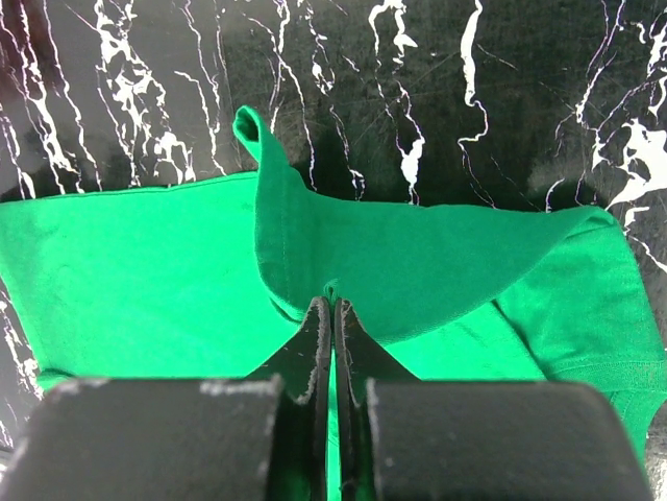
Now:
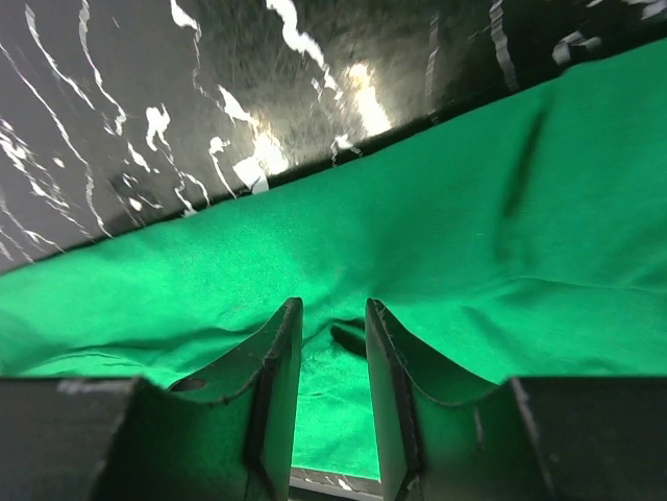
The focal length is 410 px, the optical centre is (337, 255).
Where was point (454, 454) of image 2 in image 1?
on the gripper
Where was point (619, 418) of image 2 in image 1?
on the gripper
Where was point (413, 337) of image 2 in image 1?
on the gripper
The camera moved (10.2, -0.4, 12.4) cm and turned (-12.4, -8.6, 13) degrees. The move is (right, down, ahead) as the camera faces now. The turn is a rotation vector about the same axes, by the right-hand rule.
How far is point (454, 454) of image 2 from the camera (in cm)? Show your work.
Same point in image 1: it moves with the camera, so can't triangulate
Depth by eye: about 5.1 cm
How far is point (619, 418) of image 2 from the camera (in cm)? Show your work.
Same point in image 1: it moves with the camera, so can't triangulate
Depth by eye: about 3.2 cm
